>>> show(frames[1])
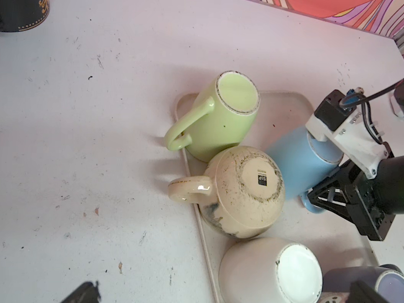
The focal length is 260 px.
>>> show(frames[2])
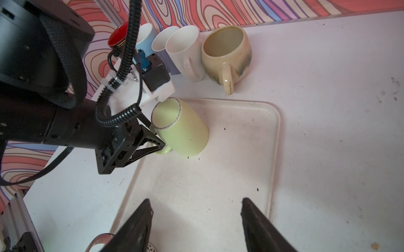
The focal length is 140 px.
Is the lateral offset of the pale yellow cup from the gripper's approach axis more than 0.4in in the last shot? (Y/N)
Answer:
Y
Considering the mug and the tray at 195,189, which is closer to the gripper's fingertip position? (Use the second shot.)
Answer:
the tray
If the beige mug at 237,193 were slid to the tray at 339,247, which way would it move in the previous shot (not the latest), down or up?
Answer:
down
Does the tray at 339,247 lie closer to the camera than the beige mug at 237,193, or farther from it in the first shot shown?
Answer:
farther
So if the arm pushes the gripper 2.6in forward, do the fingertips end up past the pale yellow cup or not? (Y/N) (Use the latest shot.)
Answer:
N
